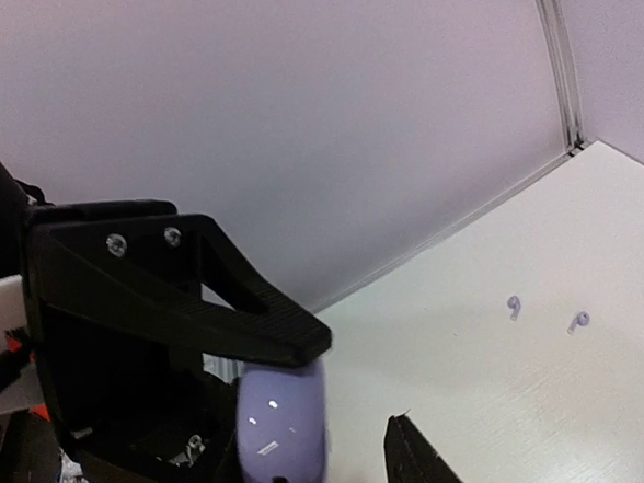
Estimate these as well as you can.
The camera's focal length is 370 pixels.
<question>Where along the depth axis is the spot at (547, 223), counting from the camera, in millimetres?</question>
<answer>502</answer>
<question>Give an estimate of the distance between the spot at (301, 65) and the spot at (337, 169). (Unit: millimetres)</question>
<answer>167</answer>
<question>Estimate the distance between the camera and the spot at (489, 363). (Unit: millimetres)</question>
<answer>410</answer>
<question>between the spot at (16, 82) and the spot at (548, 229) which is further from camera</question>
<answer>spot at (548, 229)</answer>
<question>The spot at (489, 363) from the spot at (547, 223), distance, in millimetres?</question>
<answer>242</answer>
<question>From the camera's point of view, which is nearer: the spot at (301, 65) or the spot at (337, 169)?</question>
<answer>spot at (301, 65)</answer>
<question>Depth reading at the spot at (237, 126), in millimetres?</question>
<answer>486</answer>
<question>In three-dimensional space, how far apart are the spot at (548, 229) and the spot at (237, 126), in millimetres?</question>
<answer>478</answer>
